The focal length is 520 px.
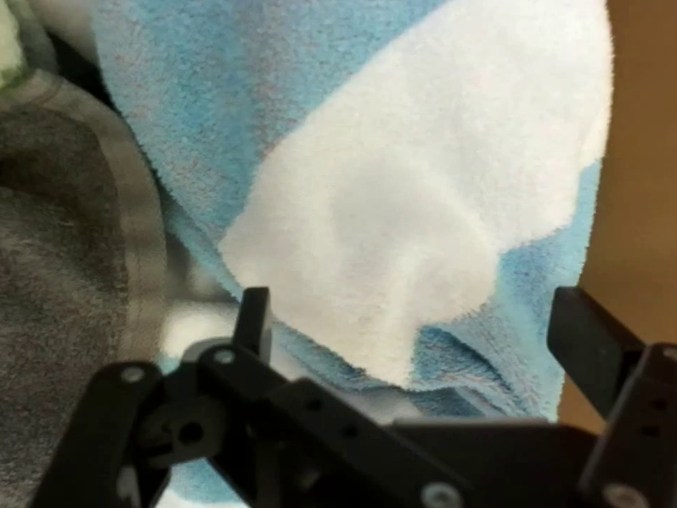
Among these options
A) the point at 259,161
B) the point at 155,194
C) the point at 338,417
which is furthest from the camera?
the point at 155,194

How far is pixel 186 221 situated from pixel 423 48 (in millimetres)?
120

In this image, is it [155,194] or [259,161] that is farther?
[155,194]

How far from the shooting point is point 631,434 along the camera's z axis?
3.36 inches

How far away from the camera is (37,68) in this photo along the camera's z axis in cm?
17.7

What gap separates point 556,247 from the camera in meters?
0.221

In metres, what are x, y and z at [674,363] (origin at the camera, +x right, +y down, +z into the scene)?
(0.073, 0.024, 0.116)

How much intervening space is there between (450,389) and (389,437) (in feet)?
0.515

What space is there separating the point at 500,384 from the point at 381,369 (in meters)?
0.048

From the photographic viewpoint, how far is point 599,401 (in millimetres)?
136

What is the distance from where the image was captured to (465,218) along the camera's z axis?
204mm

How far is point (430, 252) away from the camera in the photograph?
19.6 cm

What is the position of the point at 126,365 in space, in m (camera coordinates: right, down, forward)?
(-0.044, 0.023, 0.105)

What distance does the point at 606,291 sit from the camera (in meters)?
0.277

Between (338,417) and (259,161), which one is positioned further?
(259,161)

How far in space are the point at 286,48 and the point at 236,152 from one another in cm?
4.1

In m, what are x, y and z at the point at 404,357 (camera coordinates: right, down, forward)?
(0.026, 0.041, 0.206)

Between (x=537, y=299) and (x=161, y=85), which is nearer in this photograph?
(x=161, y=85)

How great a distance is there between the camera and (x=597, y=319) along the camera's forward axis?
0.138 m

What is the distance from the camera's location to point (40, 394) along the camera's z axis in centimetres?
21.2

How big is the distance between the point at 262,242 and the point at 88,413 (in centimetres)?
11.1

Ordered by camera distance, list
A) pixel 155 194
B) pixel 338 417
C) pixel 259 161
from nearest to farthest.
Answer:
pixel 338 417, pixel 259 161, pixel 155 194

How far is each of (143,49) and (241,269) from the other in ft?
0.295
